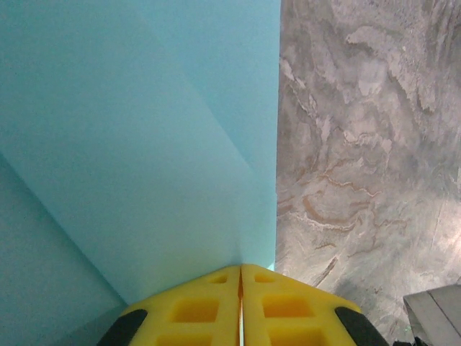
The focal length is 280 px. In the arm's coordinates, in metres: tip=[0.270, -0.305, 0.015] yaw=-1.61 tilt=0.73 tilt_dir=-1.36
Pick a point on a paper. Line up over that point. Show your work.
Paper: pixel (144, 144)
Spot straight below the gripper: (237, 279)
Offset right in the image ≈ -0.028 m
Offset up in the image ≈ 0.049 m
Image right, in the arm's axes = (cos(yaw), sin(yaw)) = (cos(-1.61), sin(-1.61)) = (-0.039, -0.999)
Image up, in the arm's axes = (-sin(yaw), cos(yaw)) = (0.999, -0.039)
Move = offset right * image right + offset up * image up = -0.028 * (-0.039, -0.999) + 0.049 * (0.999, -0.039) = (0.050, 0.026) m
Target = tip + move = (0.270, -0.305) + (0.050, 0.026) = (0.320, -0.279) m
Length of the move = sqrt(0.050^2 + 0.026^2) = 0.056 m
Already lined up (within 0.02 m)? 0.056 >= 0.02, so no
